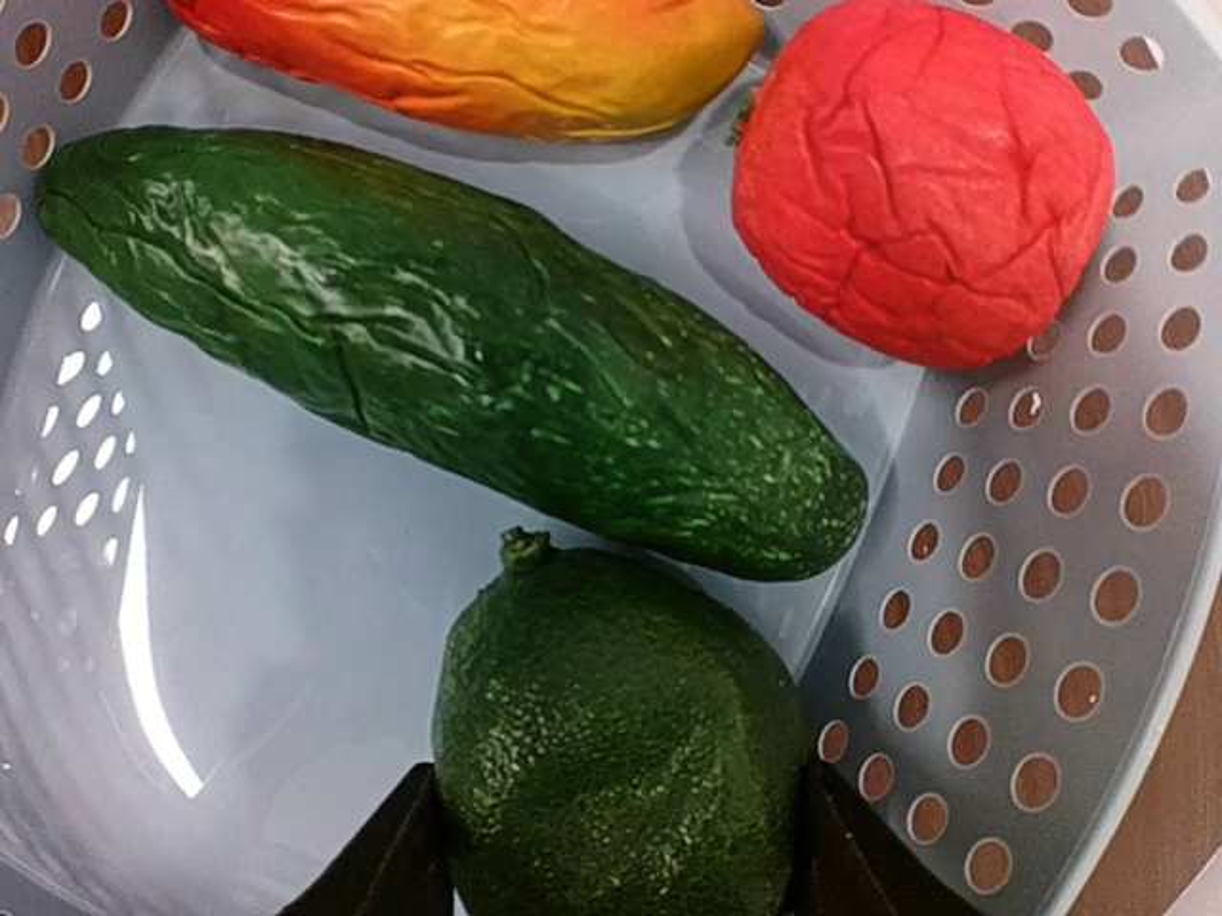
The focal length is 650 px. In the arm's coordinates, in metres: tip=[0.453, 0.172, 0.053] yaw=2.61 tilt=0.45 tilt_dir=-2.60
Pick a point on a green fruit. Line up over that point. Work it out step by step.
Green fruit: at (621, 729)
Where the gripper would land: (631, 800)
Offset right in the picture ≈ -0.004 m
Offset up in the picture ≈ 0.021 m
Picture right, in the arm's axes = (cos(yaw), sin(yaw)) = (cos(2.61), sin(2.61)) = (-0.862, 0.507)
Picture up, in the arm's axes = (-sin(yaw), cos(yaw)) = (-0.507, -0.862)
Move = offset right × picture right + offset up × picture up = -0.004 × (-0.862, 0.507) + 0.021 × (-0.507, -0.862) = (-0.007, -0.020) m
Goal = tip + move = (0.453, 0.172) + (-0.007, -0.020) = (0.446, 0.152) m
Length of the move = √((-0.007)² + (-0.020)²) = 0.021 m
Lined up to begin with (within 0.02 m)? 0.021 ≥ 0.02, so no
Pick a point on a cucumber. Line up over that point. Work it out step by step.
Cucumber: at (405, 300)
Where the gripper would land: (631, 800)
Offset right in the picture ≈ -0.030 m
Offset up in the picture ≈ 0.075 m
Picture right, in the arm's axes = (cos(yaw), sin(yaw)) = (cos(2.61), sin(2.61)) = (-0.862, 0.507)
Picture up, in the arm's axes = (-sin(yaw), cos(yaw)) = (-0.507, -0.862)
Move = offset right × picture right + offset up × picture up = -0.030 × (-0.862, 0.507) + 0.075 × (-0.507, -0.862) = (-0.012, -0.080) m
Goal = tip + move = (0.453, 0.172) + (-0.012, -0.080) = (0.441, 0.092) m
Length of the move = √((-0.012)² + (-0.080)²) = 0.081 m
Lined up to begin with (within 0.02 m)? 0.081 ≥ 0.02, so no
